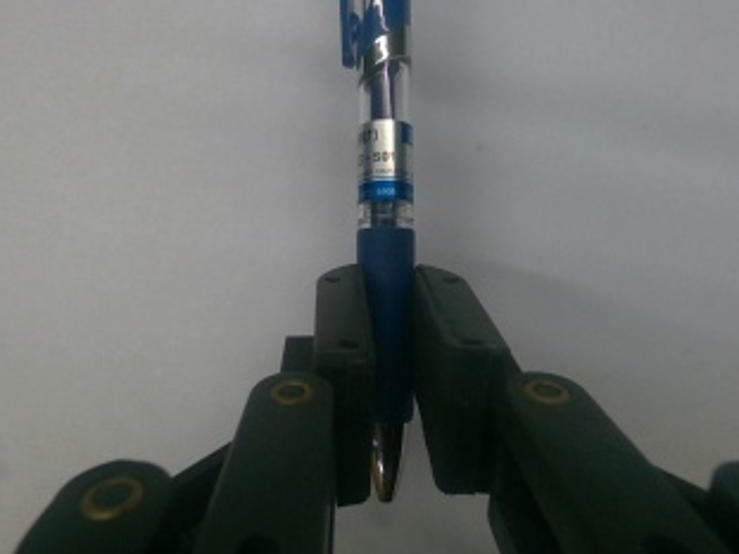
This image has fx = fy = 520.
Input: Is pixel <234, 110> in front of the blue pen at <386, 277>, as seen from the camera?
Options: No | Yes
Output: No
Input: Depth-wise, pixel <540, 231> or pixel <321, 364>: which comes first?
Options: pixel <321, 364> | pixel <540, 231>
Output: pixel <321, 364>
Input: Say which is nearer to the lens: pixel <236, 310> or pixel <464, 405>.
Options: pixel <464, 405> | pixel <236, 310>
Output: pixel <464, 405>
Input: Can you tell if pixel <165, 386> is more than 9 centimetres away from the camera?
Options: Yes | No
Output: Yes
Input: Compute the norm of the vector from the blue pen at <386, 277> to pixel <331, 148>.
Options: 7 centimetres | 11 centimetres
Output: 7 centimetres
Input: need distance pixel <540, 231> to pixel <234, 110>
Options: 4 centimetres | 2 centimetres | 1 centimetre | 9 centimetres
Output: 9 centimetres
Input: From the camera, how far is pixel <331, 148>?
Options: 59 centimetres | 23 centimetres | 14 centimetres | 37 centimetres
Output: 14 centimetres
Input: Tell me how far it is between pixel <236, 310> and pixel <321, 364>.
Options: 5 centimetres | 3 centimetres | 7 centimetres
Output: 7 centimetres
